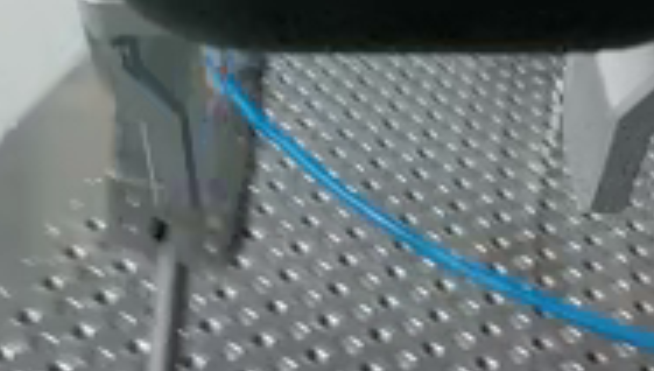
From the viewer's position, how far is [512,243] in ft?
1.52

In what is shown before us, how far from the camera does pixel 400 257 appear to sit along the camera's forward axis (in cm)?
44.3

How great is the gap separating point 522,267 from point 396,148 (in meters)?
0.10

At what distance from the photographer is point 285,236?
0.44 m

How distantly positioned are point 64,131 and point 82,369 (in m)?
0.15

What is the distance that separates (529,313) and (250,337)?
11.4cm

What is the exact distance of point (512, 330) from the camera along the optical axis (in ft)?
1.36

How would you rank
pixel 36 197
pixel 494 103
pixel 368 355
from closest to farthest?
pixel 368 355
pixel 36 197
pixel 494 103

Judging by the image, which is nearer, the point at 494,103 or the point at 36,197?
the point at 36,197

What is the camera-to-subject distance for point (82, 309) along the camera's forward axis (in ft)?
1.26

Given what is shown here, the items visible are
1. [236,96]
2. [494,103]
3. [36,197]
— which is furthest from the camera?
[494,103]

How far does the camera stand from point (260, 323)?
15.48 inches

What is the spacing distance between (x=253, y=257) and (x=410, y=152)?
0.399 feet

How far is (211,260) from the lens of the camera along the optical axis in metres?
0.25

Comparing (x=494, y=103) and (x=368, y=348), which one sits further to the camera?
(x=494, y=103)

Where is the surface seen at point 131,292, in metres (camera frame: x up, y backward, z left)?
(-0.040, -0.398, 0.073)

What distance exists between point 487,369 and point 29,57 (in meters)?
1.16

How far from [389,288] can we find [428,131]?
13.4 centimetres

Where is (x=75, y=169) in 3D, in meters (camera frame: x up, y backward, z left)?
(0.007, -0.459, 0.109)

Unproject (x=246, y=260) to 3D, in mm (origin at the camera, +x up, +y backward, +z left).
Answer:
(-30, -424, 32)

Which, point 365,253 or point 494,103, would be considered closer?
point 365,253

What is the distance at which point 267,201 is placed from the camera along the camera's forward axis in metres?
0.46

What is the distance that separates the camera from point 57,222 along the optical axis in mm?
425
